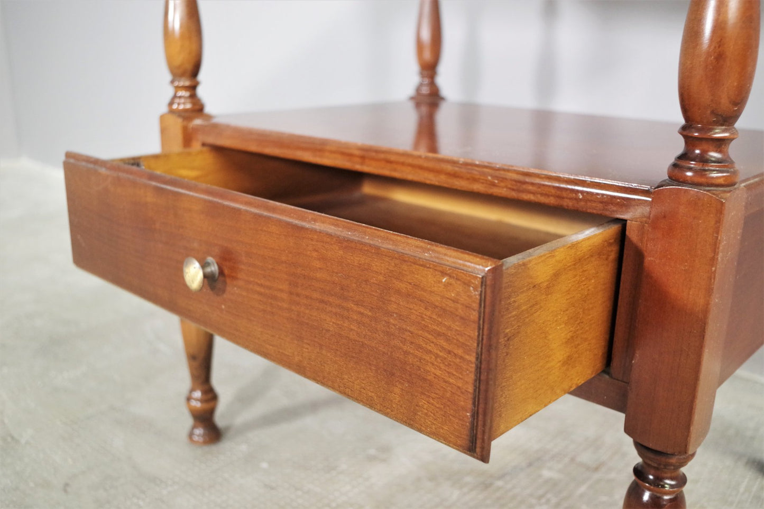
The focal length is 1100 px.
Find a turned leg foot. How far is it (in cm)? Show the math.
Position in the image: (200, 383)
Edge pixels: (192, 324), (204, 445)
Span in the image = √((204 - 192)² + (445 - 324)²) = 122 px
Actual span ≈ 13.0 cm
Distance = focal length × actual span / span in the image = 1100 × 13.0 / 122 = 117.2 cm
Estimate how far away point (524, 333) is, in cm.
65.2
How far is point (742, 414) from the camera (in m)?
1.250
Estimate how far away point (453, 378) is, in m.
0.636
